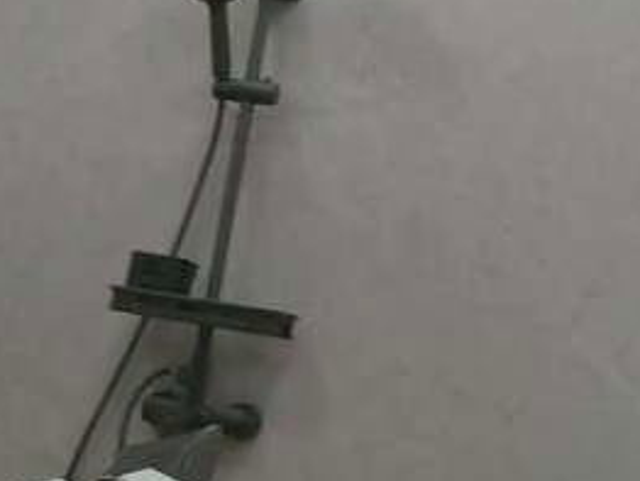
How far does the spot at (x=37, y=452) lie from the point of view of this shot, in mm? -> Roughly 1649 mm
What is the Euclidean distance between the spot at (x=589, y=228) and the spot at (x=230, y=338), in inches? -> Roughly 23.8 in
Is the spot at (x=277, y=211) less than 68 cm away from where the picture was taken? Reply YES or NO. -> NO
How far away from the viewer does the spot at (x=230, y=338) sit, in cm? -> Roughly 158.7 cm
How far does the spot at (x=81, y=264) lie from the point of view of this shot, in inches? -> Roughly 65.8 in
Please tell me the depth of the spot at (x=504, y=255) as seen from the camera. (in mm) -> Roughly 1489 mm
